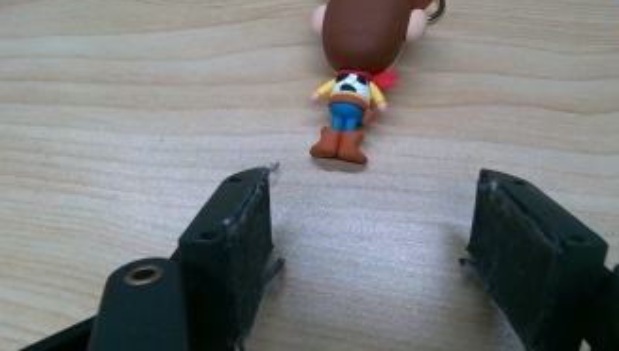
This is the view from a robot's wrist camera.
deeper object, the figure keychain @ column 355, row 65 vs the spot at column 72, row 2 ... The spot at column 72, row 2
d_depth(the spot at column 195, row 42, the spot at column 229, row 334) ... 3.2 inches
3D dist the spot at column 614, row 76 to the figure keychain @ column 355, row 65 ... 3.7 inches
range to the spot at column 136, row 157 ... 5.0 inches
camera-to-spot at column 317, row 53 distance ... 5.8 inches
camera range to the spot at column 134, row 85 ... 5.6 inches
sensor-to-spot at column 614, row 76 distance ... 5.3 inches
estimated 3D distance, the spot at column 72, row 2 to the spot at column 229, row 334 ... 6.1 inches
